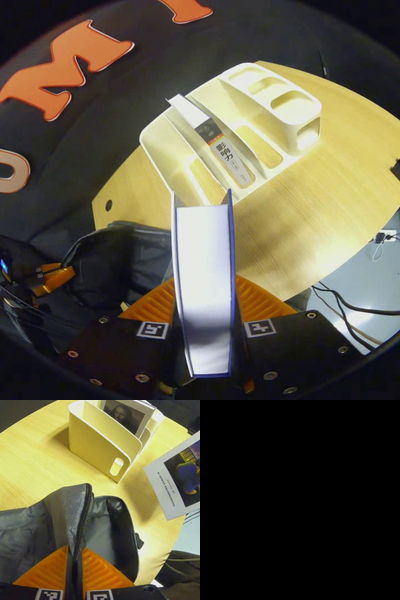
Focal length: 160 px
[request] Is the bookshelf seen at (x=96, y=441) further away from the camera than pixel (x=100, y=561)?
[reply] Yes.
[request] In terms of depth, which comes first from the camera: the schoolbag seen at (x=34, y=532) or pixel (x=146, y=539)? Use a full sentence.
[reply] Of pixel (x=146, y=539) and the schoolbag seen at (x=34, y=532), the one nearer the lens is the schoolbag seen at (x=34, y=532).
[request] Give an estimate of the distance between the bookshelf seen at (x=96, y=441) and the schoolbag seen at (x=34, y=532). Round it. Use a full sentence.
[reply] distance from the bookshelf seen at (x=96, y=441) to the schoolbag seen at (x=34, y=532) is roughly 13 inches
[request] Given pixel (x=21, y=537) and pixel (x=67, y=482), return the one farther from the camera. Use a full sentence.
[reply] As for pixel (x=21, y=537) and pixel (x=67, y=482), the farther away is pixel (x=67, y=482).
[request] I'd like the distance from the camera to pixel (x=118, y=564). Round it. Use a full sentence.
[reply] From where the picture was taken, pixel (x=118, y=564) is about 15 inches away.
